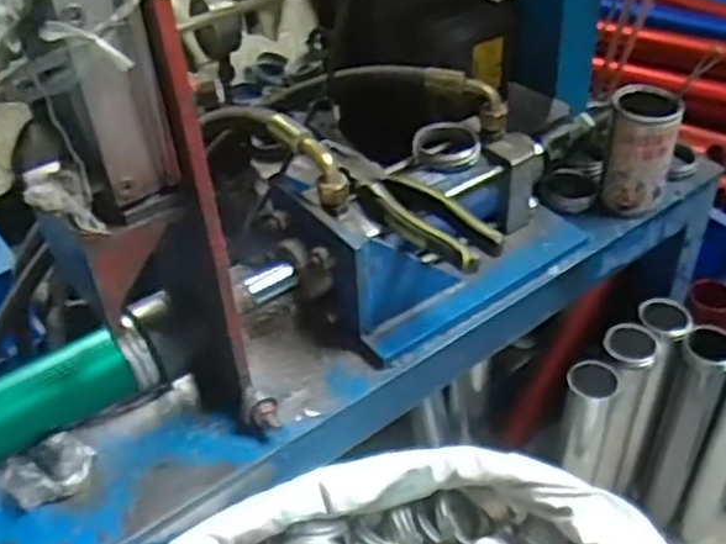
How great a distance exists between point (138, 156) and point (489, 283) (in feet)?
1.140

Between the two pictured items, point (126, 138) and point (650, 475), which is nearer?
point (126, 138)

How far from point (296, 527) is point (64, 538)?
0.161 meters

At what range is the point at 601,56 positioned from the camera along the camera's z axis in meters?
1.006

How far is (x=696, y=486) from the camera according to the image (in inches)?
38.35

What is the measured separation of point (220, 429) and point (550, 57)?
48.4 cm

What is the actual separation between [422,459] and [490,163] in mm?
270

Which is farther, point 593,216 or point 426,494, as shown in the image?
point 593,216

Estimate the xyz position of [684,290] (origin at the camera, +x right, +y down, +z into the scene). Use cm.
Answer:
(38.1, 2.2, 92.2)

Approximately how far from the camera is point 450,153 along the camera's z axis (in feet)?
2.350

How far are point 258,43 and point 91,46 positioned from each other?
32.60 inches

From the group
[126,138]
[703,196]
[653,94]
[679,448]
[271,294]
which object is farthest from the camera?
[679,448]

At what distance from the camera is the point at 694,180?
820mm

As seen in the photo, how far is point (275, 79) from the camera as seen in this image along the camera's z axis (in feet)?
3.496

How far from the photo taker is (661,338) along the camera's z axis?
33.93 inches

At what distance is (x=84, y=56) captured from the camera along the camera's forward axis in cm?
40.3

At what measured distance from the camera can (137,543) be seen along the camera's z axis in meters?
0.550

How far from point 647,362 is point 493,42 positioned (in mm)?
375

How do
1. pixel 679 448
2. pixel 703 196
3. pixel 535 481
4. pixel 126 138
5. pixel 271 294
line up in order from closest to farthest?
pixel 126 138, pixel 535 481, pixel 271 294, pixel 703 196, pixel 679 448

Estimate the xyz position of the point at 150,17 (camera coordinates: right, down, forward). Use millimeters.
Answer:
(-106, -128, 412)

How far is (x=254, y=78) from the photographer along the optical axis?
3.497 ft

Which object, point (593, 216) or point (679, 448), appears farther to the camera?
point (679, 448)

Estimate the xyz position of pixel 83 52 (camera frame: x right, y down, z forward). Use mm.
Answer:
(-136, -107, 402)
